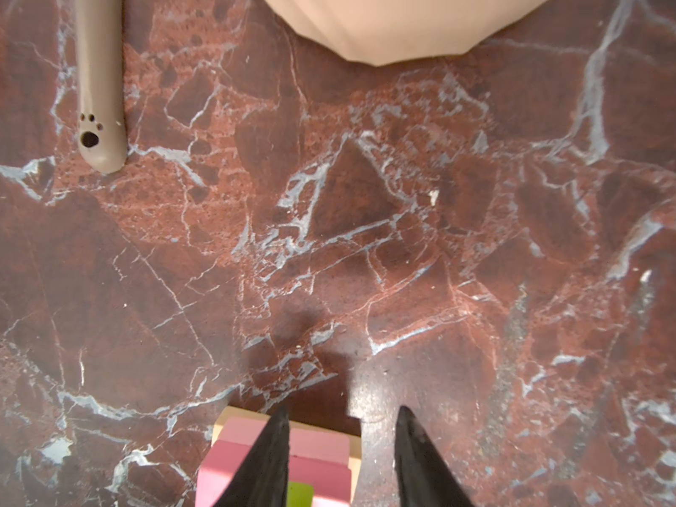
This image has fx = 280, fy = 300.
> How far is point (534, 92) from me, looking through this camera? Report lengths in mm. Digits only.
123
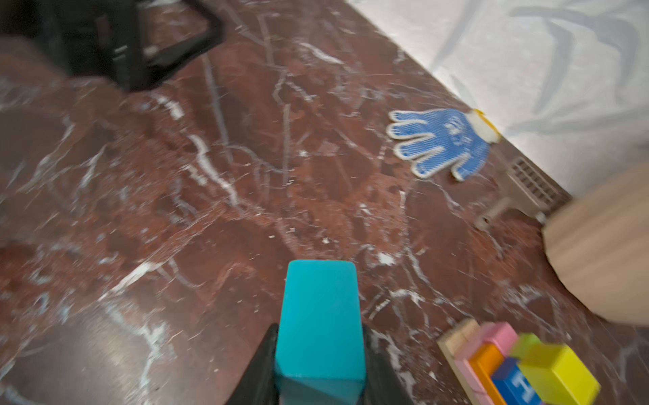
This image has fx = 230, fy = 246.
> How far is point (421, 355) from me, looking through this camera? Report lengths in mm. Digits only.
245
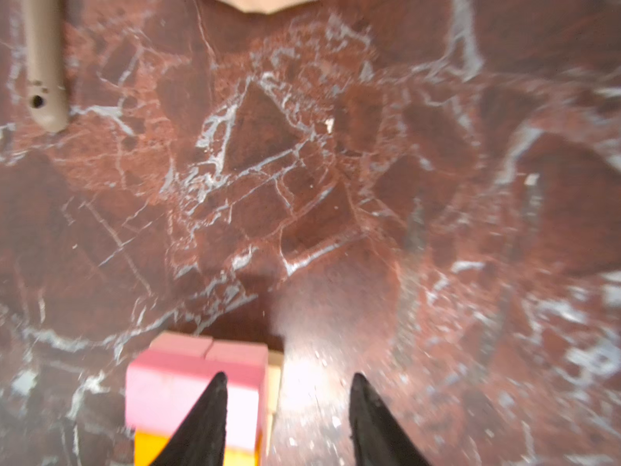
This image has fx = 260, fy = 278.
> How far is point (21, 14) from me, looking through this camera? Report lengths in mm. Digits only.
135
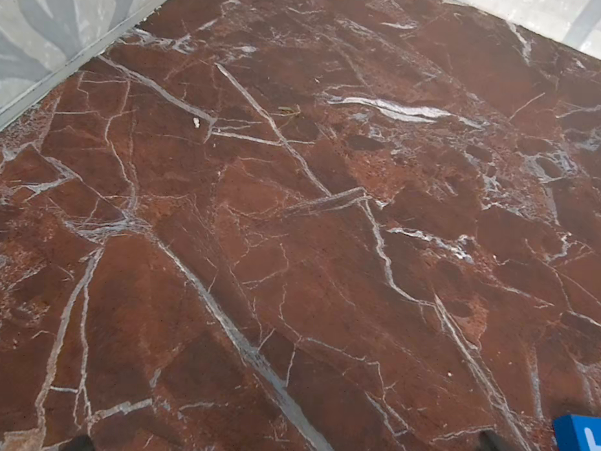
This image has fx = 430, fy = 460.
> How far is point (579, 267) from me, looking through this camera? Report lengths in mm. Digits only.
294
